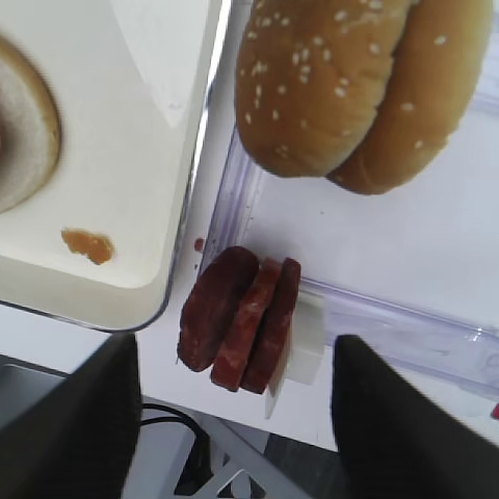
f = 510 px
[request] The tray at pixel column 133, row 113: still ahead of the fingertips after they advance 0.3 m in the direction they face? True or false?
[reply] false
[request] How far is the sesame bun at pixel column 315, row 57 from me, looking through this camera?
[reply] 0.120 m
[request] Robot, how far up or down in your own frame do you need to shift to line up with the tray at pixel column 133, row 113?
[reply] 0.041 m up
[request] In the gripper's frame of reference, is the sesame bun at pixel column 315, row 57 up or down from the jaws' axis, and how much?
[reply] 0.069 m up
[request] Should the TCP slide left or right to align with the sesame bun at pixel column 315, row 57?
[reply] right
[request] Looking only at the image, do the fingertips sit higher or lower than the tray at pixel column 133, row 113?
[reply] lower
